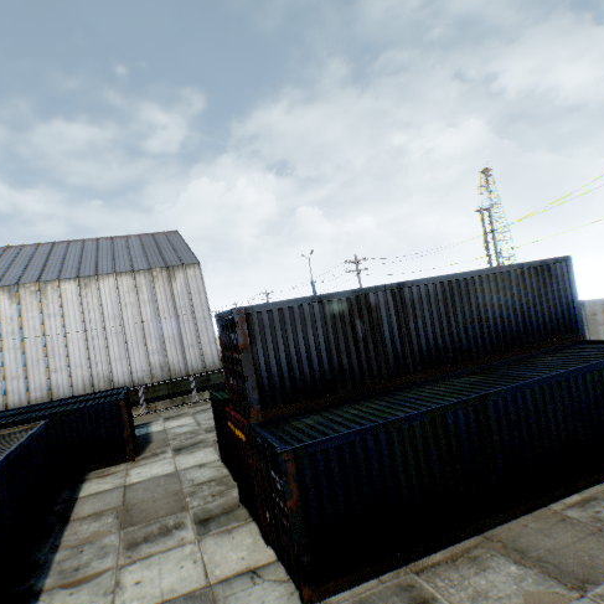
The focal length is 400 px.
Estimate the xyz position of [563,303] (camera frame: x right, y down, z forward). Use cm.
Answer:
(895, 10, 1465)

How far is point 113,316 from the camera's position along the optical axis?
3082 centimetres

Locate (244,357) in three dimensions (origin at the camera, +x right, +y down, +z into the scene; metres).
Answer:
(-1.48, 1.45, 10.01)

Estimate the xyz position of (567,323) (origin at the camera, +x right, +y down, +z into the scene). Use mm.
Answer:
(9084, 782, 14641)

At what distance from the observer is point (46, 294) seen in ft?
97.1

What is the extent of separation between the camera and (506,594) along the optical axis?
7.32m

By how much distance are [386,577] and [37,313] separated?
101ft

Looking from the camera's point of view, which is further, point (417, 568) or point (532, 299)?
point (532, 299)

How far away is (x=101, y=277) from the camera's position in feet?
103

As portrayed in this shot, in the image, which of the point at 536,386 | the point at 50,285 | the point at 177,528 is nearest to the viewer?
the point at 536,386

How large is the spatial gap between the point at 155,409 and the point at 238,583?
79.0ft

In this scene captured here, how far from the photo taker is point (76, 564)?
31.9 ft

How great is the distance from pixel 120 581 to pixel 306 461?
5.71 meters

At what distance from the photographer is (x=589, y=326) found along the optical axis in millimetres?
23333

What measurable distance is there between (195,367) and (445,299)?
2388cm

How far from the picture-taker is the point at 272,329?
411 inches

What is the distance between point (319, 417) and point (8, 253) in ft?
131

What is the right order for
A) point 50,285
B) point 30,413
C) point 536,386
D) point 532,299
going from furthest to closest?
1. point 50,285
2. point 30,413
3. point 532,299
4. point 536,386

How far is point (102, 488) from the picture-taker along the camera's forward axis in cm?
1488

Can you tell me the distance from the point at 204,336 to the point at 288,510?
86.8 feet

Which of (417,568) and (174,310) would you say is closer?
(417,568)

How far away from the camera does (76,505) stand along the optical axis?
44.4 feet

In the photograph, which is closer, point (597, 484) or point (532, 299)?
point (597, 484)
